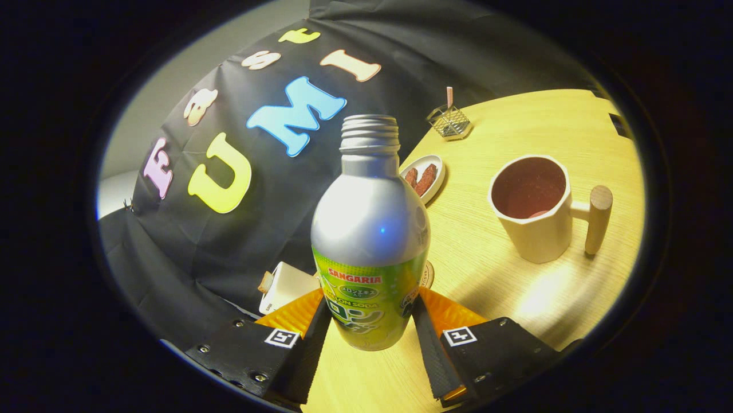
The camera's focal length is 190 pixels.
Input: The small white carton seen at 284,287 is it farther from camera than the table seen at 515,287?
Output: Yes
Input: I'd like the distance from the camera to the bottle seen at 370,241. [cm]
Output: 7.5 cm, roughly.
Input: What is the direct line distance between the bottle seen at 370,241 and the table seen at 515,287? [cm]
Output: 20.3 cm
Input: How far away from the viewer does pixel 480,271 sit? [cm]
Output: About 21.0 cm.
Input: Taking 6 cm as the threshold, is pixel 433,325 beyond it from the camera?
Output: Yes
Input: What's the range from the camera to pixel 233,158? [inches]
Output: It's about 21.0 in away.
